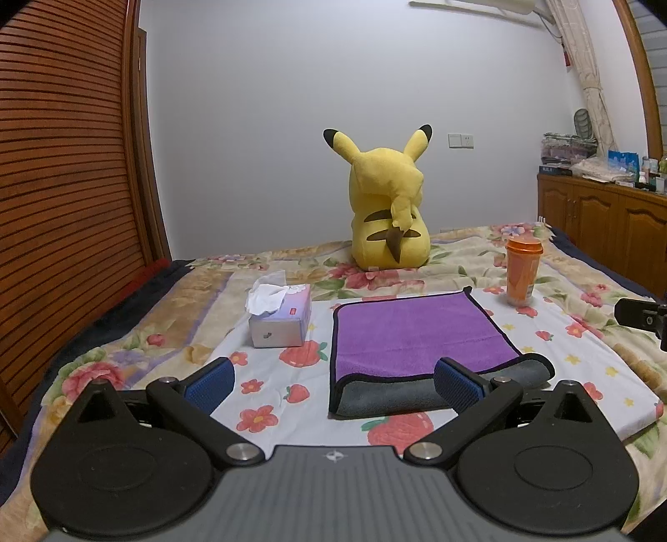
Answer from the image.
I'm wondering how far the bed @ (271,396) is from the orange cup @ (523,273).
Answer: 51.7 centimeters.
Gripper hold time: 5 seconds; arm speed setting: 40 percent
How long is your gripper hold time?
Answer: My gripper hold time is 5 seconds.
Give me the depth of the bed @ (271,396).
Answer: 40.3 centimeters.
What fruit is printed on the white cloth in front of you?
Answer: Strawberries
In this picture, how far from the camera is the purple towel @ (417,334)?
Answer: 52.2 centimeters.
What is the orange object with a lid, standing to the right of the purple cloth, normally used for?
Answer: Holding a drink
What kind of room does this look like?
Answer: A bedroom
